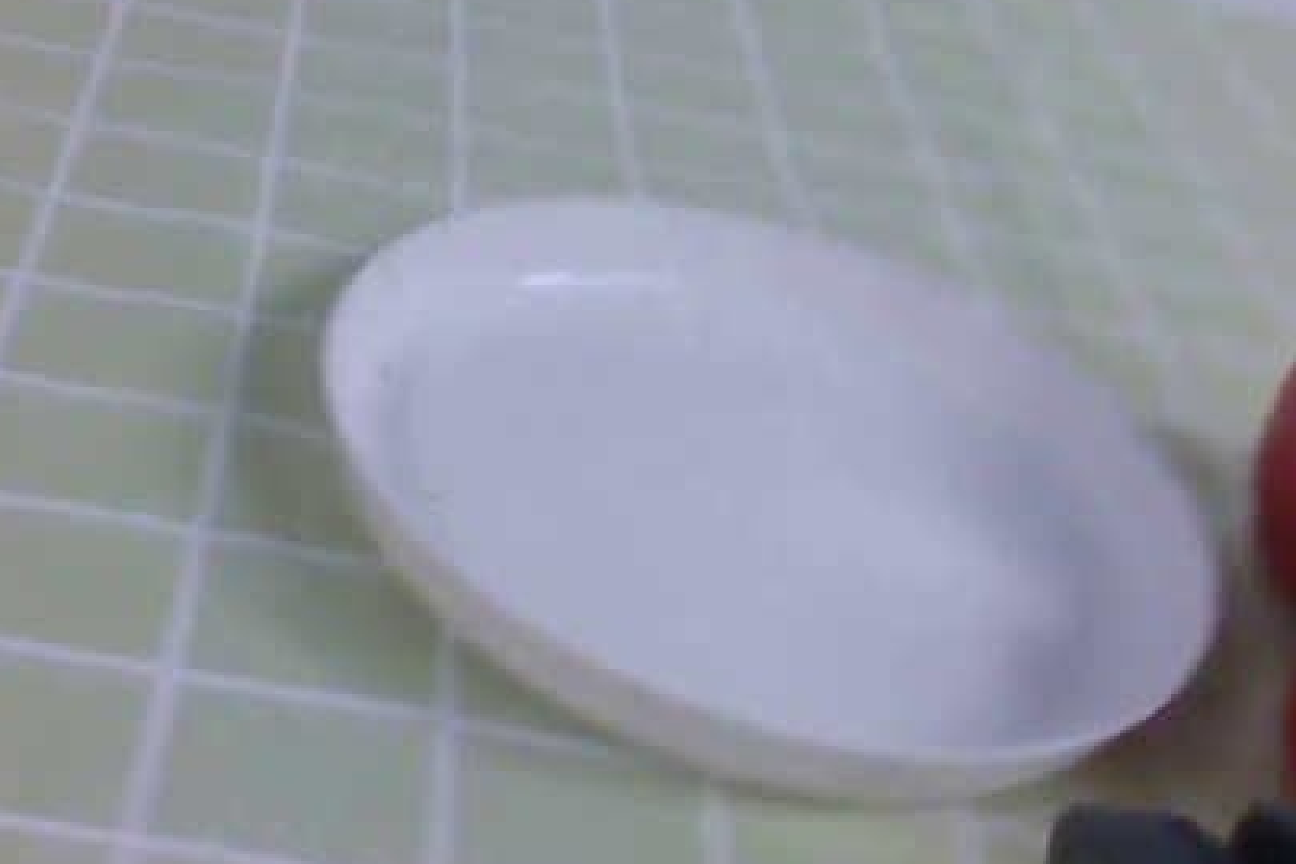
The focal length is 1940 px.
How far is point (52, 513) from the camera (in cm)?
35.4
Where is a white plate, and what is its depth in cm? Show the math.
Location: (753, 491)
Edge pixels: (326, 332), (1190, 673)
Size in pixels = √((1190 - 326)² + (673 - 332)²) = 929 px
Actual size ≈ 18.0 cm
Depth = focal length × actual size / size in pixels = 1940 × 18.0 / 929 = 37.6 cm
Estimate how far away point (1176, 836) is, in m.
0.105
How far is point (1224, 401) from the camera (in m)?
0.500
